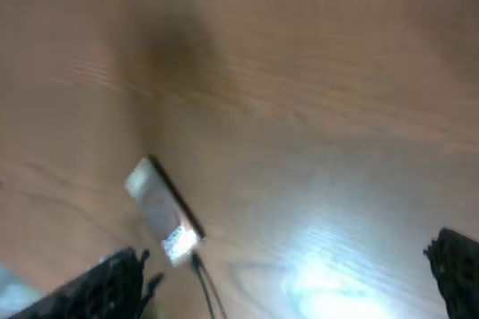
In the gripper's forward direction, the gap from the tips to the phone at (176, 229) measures 12 in.
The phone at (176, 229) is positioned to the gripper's left.
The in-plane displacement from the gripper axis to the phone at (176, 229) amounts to 6 in to the left and 9 in down.
